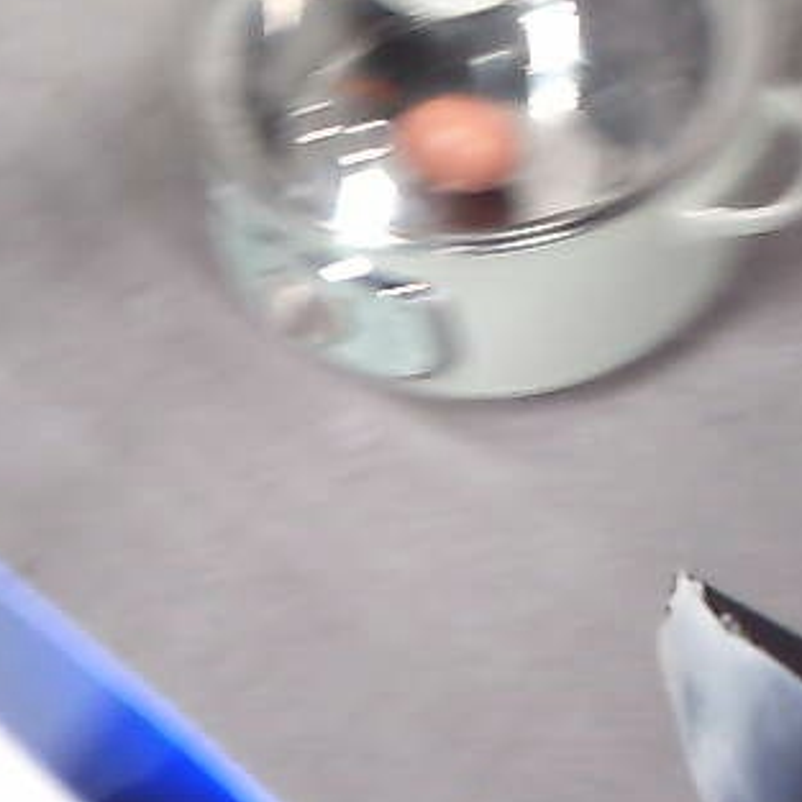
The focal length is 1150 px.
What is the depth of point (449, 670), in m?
0.481
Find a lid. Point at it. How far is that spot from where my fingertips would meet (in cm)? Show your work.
Where the fingertips would meet: at (306, 603), depth: about 13.4 cm
Lid: at (380, 70), depth: about 59.2 cm
Ahead = object depth - fingertip depth = 59.2 - 13.4 = 45.8 cm
Right of the fingertips: about 3.7 cm
Down from the fingertips: about -18.5 cm
Total distance = sqrt(ahead^2 + right^2 + down^2) = sqrt(45.8^2 + 3.7^2 + (-18.5)^2) = 49.5 cm
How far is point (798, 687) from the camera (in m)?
0.103
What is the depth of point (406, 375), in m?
0.491
